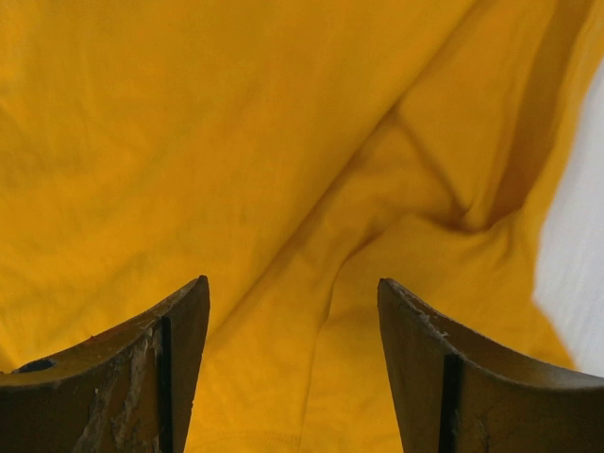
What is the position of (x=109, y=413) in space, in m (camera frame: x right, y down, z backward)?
(-0.033, 0.032, -0.069)

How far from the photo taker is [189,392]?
11.8 centimetres

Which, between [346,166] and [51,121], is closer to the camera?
[346,166]

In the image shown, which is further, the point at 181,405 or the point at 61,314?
the point at 61,314

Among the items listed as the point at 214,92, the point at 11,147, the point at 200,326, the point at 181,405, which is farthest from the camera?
the point at 11,147

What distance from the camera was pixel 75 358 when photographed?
7.8 centimetres

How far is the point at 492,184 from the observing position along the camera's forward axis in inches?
7.45

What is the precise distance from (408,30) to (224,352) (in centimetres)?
18.7

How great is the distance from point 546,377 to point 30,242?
264mm

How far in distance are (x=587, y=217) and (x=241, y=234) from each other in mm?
165

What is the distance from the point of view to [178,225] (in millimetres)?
220

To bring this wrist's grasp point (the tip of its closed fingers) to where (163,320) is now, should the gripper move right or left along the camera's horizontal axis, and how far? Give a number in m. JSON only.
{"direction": "left", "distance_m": 0.031}

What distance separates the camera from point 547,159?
0.605 ft

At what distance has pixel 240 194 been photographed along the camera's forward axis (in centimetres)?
21.2

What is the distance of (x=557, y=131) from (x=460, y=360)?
0.152 m

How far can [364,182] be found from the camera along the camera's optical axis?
20.0 cm

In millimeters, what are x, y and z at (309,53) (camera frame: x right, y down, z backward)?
(4, -84, -198)

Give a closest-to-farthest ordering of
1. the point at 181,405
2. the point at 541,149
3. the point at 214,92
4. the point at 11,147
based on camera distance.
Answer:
the point at 181,405
the point at 541,149
the point at 214,92
the point at 11,147

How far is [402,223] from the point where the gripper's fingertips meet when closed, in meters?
0.076

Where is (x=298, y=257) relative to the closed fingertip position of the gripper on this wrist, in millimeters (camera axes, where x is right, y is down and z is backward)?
(1, -6, -61)

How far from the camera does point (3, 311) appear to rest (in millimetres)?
244

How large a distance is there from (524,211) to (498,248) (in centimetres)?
2.0

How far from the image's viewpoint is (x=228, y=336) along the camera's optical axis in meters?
0.222

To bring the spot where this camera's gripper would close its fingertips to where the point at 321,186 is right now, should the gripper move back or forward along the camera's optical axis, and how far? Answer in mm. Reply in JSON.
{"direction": "forward", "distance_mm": 55}

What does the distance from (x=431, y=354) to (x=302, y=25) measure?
168 mm

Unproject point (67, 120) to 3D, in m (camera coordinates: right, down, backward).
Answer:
(-0.129, -0.058, -0.224)
